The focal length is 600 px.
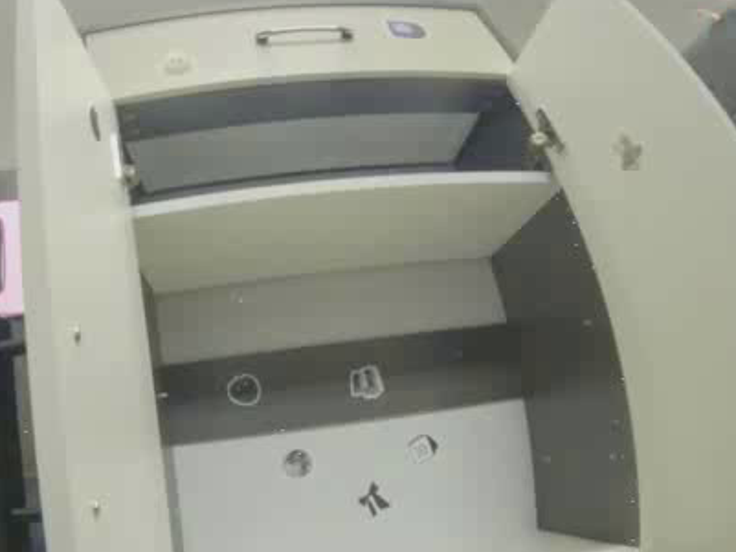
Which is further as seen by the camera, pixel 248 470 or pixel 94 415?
pixel 248 470

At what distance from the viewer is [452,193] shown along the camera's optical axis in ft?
2.26

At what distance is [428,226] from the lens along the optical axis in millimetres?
766

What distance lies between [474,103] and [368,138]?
0.18 m

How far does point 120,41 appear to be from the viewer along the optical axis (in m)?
0.68

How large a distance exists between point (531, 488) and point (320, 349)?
0.37 m

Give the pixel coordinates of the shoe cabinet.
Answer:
[349,351]

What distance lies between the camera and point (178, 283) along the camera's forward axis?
776 mm

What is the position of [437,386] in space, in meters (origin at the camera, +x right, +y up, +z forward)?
(0.101, -0.164, 0.808)

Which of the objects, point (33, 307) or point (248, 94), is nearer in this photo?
point (33, 307)

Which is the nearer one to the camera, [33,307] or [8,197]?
[33,307]

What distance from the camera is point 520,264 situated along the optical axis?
2.627 ft

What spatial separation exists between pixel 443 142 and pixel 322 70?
189 mm

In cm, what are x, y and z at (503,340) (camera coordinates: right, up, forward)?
(20.2, -9.3, 84.8)

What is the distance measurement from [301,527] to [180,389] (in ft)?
0.88

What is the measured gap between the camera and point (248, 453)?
725mm

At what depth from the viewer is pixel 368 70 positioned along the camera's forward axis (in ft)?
2.35

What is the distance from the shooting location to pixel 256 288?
827 mm
